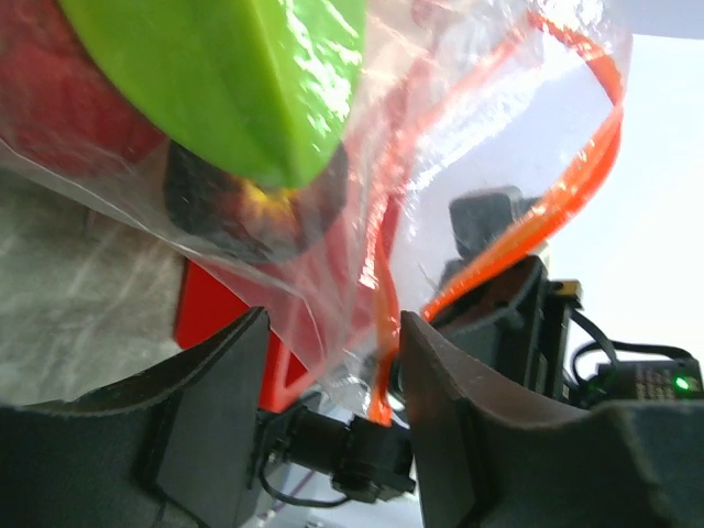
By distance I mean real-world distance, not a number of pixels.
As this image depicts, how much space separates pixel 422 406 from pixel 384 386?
6.3 centimetres

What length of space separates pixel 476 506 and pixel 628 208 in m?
0.83

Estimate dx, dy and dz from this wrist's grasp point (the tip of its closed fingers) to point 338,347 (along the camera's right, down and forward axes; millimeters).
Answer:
(2, 10, 1)

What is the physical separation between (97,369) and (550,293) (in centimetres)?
23.5

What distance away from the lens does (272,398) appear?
0.23m

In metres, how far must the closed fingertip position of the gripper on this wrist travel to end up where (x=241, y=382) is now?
0.05

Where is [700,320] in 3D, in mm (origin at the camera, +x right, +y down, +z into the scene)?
(572, 88, 696)

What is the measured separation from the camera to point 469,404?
0.231 ft

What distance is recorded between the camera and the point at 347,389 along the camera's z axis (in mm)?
156

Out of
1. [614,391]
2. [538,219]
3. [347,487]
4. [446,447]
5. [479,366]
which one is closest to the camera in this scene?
[446,447]

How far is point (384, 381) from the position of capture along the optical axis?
6.27 inches

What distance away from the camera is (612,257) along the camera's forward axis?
73.4cm

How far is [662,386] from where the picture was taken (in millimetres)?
242

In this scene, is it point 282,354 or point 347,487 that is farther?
point 347,487

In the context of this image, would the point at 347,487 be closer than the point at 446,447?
No

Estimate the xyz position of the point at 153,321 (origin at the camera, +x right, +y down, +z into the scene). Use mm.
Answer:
(-112, 31, 243)

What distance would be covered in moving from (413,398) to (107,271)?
0.16m

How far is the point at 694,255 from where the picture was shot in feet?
2.32

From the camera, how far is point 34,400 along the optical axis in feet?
0.59

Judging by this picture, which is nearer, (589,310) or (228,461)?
(228,461)

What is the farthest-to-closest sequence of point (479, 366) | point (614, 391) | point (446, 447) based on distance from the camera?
point (614, 391)
point (479, 366)
point (446, 447)

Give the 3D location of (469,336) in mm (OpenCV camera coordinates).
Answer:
(54, 31, 194)

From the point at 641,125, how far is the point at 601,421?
899 mm

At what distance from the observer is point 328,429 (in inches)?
19.54

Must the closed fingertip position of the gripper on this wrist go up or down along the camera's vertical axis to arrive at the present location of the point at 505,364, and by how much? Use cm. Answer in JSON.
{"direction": "down", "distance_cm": 3.0}

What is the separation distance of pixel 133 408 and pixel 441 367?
0.06 m

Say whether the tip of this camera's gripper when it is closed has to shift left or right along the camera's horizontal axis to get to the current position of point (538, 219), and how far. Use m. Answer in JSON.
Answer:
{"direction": "right", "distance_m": 0.063}
